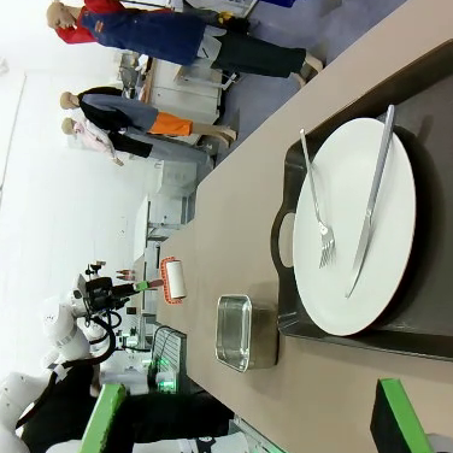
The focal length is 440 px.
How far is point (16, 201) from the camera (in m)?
4.90
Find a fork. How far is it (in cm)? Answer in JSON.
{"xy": [325, 231], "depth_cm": 55.7}
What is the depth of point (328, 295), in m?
0.55
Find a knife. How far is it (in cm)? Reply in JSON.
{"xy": [360, 257], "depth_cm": 48.6}
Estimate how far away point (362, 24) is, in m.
2.00
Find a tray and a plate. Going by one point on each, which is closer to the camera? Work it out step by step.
Tray: at (437, 317), depth ≈ 38.7 cm
Plate: at (345, 163), depth ≈ 52.9 cm
Compare the depths: 38.7 < 52.9
Answer: tray
